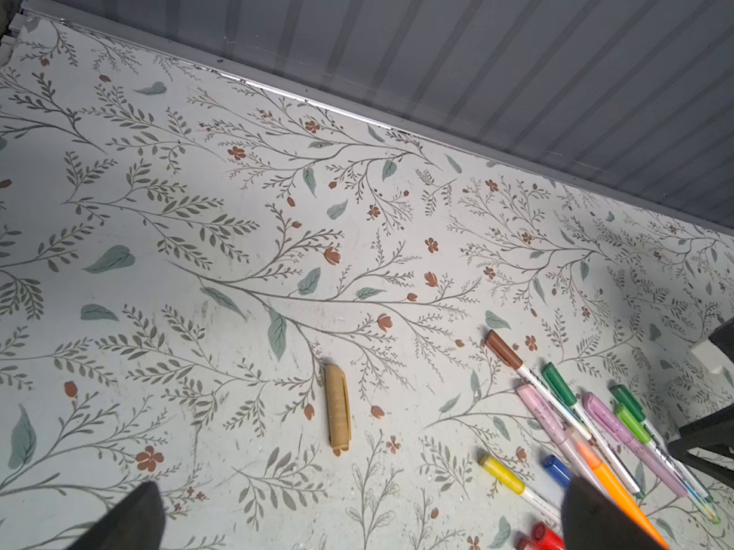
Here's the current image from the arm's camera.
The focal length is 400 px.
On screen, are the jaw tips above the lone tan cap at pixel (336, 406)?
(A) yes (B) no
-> B
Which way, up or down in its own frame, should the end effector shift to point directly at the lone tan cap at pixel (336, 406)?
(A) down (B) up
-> A
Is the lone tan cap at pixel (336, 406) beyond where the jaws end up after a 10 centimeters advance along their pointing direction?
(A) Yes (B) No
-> A
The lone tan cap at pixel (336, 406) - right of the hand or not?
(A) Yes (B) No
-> B
